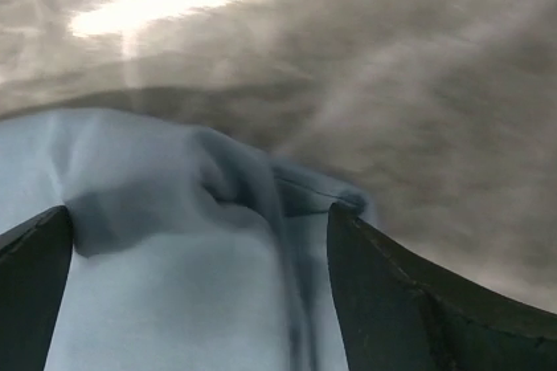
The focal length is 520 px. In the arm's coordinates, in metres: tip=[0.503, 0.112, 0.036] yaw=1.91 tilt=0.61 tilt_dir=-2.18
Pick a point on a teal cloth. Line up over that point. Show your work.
Teal cloth: at (197, 363)
Spot straight below the gripper: (197, 220)
Error right in the image ≈ 0.002 m
Error up in the image ≈ -0.048 m
Image right, in the arm's axes = (cos(yaw), sin(yaw)) = (cos(1.91), sin(1.91)) = (-0.333, 0.943)
Image up, in the arm's axes = (-sin(yaw), cos(yaw)) = (-0.943, -0.333)
Move = error right · image right + error up · image up = 0.002 · (-0.333, 0.943) + (-0.048) · (-0.943, -0.333) = (0.045, 0.018) m
Target = tip + move = (0.503, 0.112) + (0.045, 0.018) = (0.548, 0.130) m
Length of the move = √(0.045² + 0.018²) = 0.048 m
Already lined up (within 0.02 m)? 0.048 ≥ 0.02, so no
